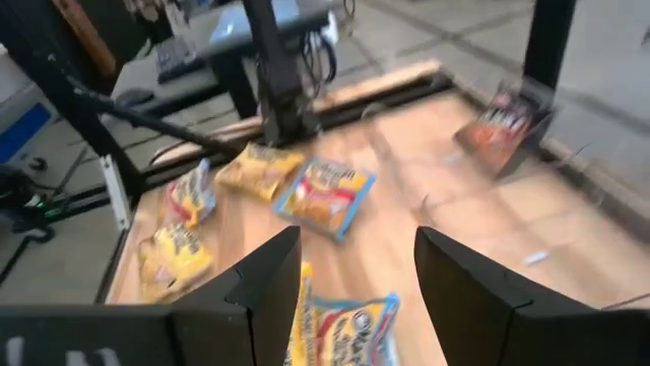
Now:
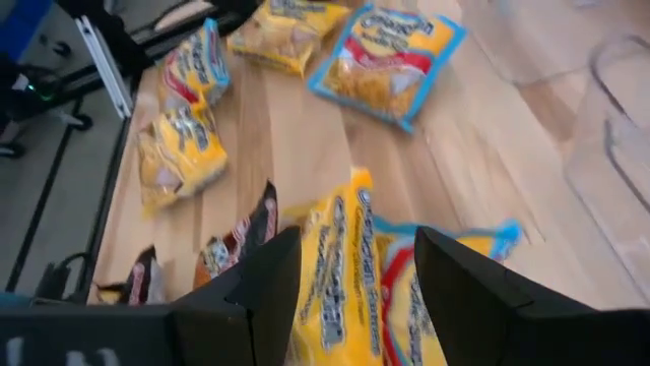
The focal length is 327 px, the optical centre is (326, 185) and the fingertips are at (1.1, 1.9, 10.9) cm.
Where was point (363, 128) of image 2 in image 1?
[310, 238]
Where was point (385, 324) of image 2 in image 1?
[318, 360]
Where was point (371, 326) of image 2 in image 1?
[309, 360]
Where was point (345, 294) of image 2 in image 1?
[293, 338]
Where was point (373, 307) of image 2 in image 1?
[310, 350]
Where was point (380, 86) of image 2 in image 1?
[322, 210]
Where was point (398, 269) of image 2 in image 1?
[328, 326]
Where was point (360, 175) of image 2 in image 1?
[305, 267]
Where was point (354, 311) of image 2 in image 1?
[297, 350]
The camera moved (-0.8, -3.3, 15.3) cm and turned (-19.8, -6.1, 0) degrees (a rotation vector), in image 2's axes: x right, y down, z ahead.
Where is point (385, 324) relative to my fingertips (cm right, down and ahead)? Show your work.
Same point in image 1: (318, 360)
Lens distortion: small
With the camera's turn undone = (318, 360) rotated by (19.8, 6.1, 0) degrees = (352, 233)
Disparity in y = 233 − 324 = -91 px
Pixels from centre = 233 − 185 = 48 px
Depth = (focal length × move down − pixels from centre × move ahead) / disparity = (327 × (-3.3) − 48 × 15.3) / (-91) = (-1079.1 − 734.4) / (-91) = -1813.5 / (-91) = 19.9 cm
Right of the camera = (x − centre x) × depth / focal length = (385 − 326) × 19.9 / 327 = 3.6 cm
Down from the camera = (y − centre y) × depth / focal length = (324 − 185) × 19.9 / 327 = 8.5 cm
From the fingertips = (right, down, depth) − fingertips = (3.6, 8.5, 19.9) − (1.1, 1.9, 10.9) = (2.5, 6.6, 9.0) cm
Between the fingers? no
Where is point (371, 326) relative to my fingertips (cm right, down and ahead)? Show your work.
Same point in image 1: (309, 360)
Lens distortion: small
With the camera's turn undone = (309, 360) rotated by (19.8, 6.1, 0) degrees = (344, 233)
Disparity in y = 233 − 326 = -93 px
Pixels from centre = 233 − 185 = 48 px
Depth = (focal length × move down − pixels from centre × move ahead) / disparity = (327 × (-3.3) − 48 × 15.3) / (-93) = (-1079.1 − 734.4) / (-93) = -1813.5 / (-93) = 19.5 cm
Right of the camera = (x − centre x) × depth / focal length = (371 − 326) × 19.5 / 327 = 2.7 cm
Down from the camera = (y − centre y) × depth / focal length = (326 − 185) × 19.5 / 327 = 8.4 cm
From the fingertips = (right, down, depth) − fingertips = (2.7, 8.4, 19.5) − (1.1, 1.9, 10.9) = (1.6, 6.5, 8.6) cm
Between the fingers? no
